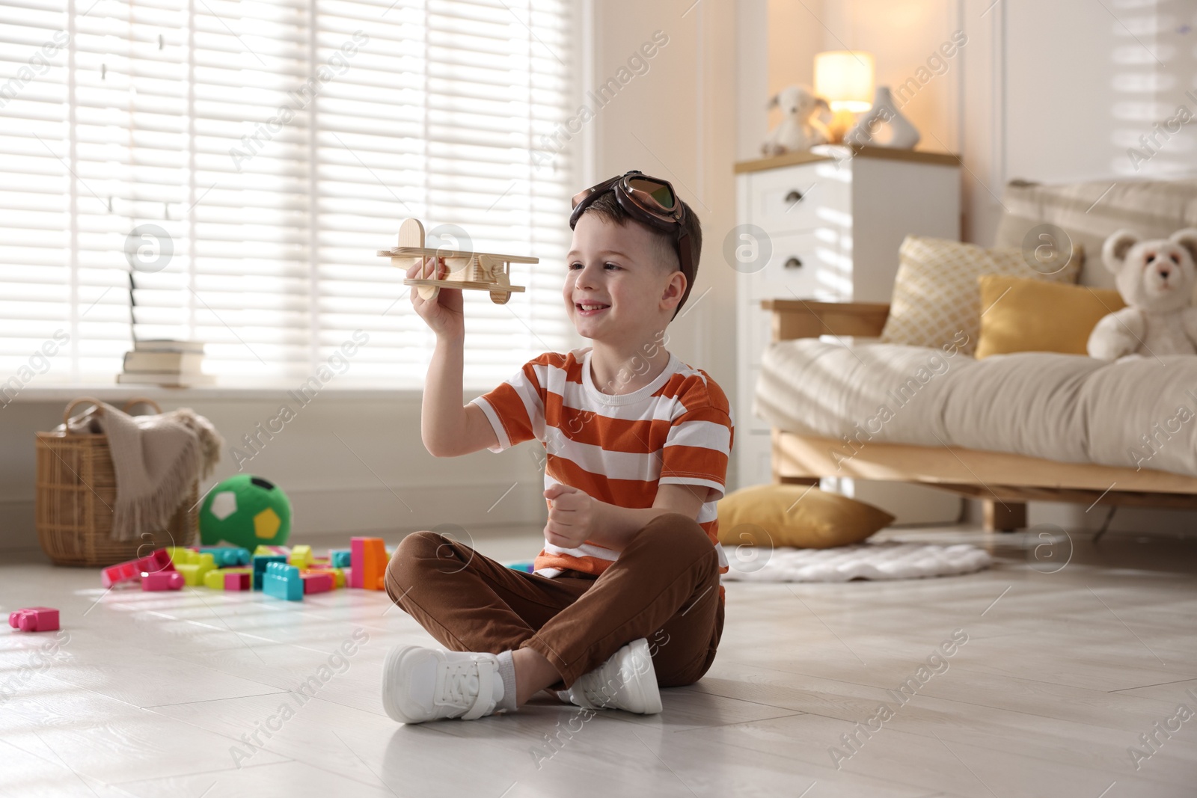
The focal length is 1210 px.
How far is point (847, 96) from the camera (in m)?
3.680
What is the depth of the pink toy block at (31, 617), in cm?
170.4
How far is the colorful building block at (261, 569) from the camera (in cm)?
218.4
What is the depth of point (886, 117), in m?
3.580
